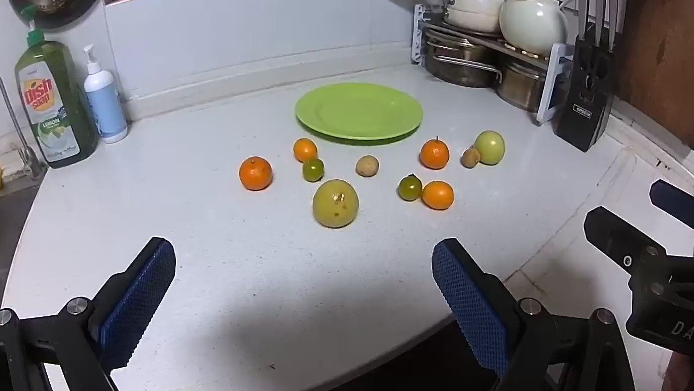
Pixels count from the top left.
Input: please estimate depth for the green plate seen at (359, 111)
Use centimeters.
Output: 54.5 centimeters
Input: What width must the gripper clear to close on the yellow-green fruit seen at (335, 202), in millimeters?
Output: 47 millimeters
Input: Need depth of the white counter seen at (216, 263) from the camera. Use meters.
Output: 0.288 meters
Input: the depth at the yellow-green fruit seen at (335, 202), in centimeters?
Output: 30.3 centimeters
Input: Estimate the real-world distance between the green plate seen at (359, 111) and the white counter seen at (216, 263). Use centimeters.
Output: 36.5 centimeters
